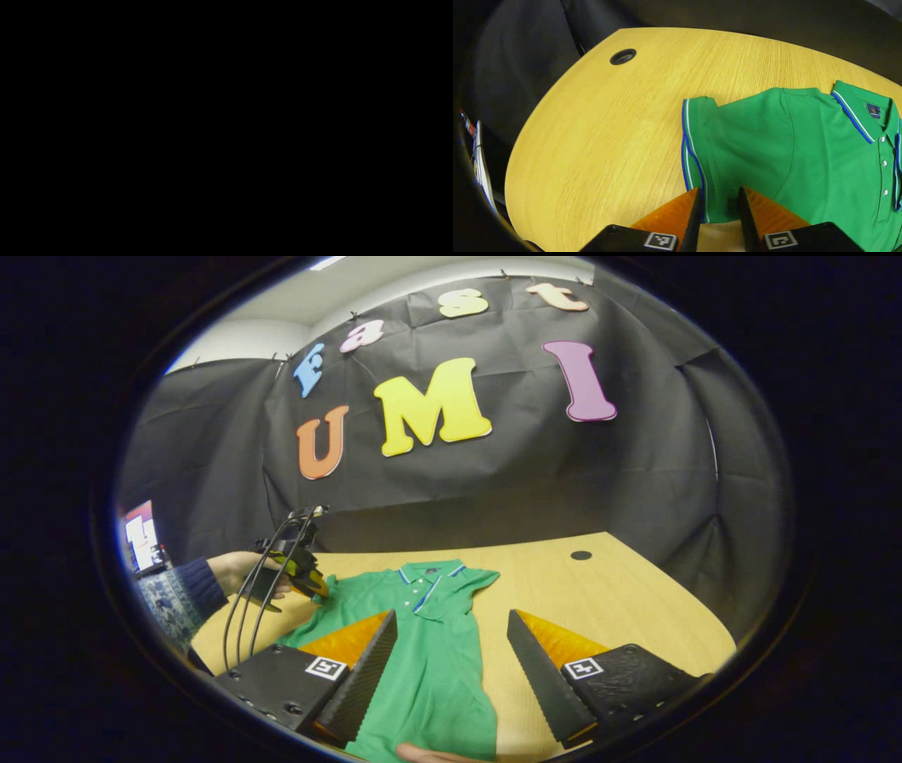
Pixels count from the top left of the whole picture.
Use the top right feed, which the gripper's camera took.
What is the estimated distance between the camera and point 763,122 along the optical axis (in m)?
0.168

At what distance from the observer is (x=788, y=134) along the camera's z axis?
154 millimetres

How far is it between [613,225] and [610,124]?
14.4 cm

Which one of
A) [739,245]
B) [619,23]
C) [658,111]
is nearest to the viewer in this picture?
[739,245]

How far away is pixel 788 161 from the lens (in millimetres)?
138

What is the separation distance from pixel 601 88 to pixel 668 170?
0.585ft

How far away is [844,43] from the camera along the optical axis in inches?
6.77

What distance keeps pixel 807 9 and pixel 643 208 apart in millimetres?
394

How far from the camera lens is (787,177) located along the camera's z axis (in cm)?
13.0

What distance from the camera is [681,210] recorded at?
105 millimetres

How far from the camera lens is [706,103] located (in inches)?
7.30

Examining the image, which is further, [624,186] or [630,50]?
[630,50]

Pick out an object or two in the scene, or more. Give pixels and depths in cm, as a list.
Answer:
- green polo shirt (811,158): 13.2 cm
- wooden table (595,137): 19.6 cm

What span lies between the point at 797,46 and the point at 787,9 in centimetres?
9.1

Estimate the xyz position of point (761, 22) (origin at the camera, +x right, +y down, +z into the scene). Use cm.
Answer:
(14.1, -22.1, 23.7)

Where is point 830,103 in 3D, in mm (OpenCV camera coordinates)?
(196, -33, 158)

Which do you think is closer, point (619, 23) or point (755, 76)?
point (755, 76)

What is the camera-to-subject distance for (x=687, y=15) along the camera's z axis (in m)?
0.291
